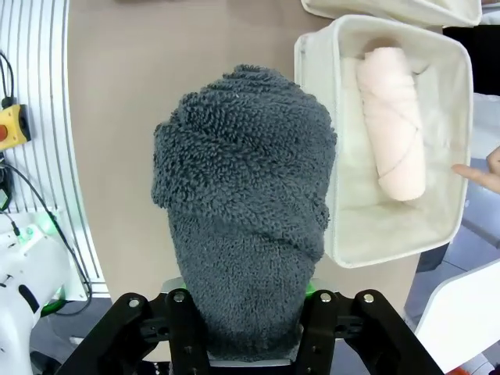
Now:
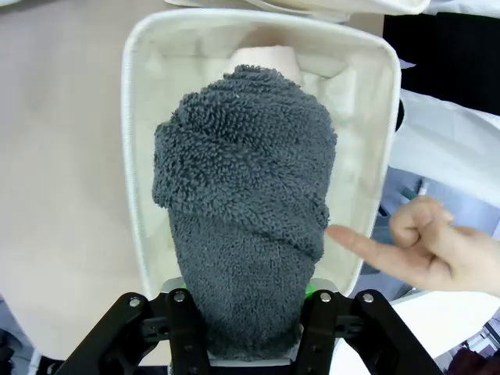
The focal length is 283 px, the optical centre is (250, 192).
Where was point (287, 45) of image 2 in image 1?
[398, 47]
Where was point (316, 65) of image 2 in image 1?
[411, 64]
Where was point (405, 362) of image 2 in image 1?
on the gripper
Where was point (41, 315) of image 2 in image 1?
hidden
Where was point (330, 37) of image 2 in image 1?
[430, 42]
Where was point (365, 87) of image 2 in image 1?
[445, 77]
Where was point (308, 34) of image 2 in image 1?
[419, 40]
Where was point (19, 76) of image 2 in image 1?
[176, 59]
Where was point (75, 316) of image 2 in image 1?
hidden
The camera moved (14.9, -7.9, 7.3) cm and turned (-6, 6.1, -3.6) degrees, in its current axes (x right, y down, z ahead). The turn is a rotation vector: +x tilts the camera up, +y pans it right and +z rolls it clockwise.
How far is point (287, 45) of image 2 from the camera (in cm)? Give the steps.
Match in image 1: (398, 47)
Lens distortion: too large to triangulate
Estimated depth ≈ 23.9 cm
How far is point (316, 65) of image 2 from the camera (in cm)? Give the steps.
Match in image 1: (411, 64)
Lens distortion: too large to triangulate
Estimated depth ≈ 28.3 cm
